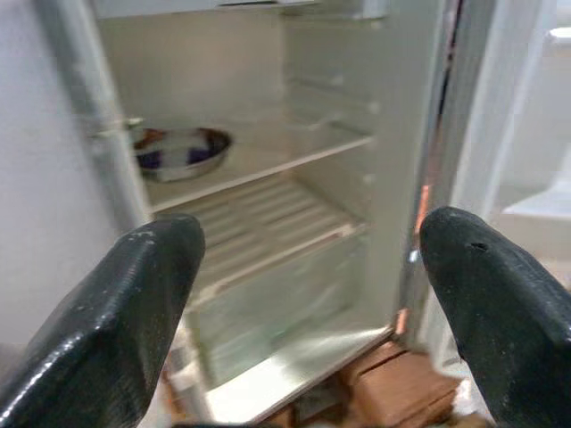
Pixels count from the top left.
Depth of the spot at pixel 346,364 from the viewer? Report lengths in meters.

Somewhere near 0.739m.

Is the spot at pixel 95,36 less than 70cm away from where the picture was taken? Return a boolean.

True

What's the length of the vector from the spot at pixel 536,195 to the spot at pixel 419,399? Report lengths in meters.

About 0.462m, straight-line.

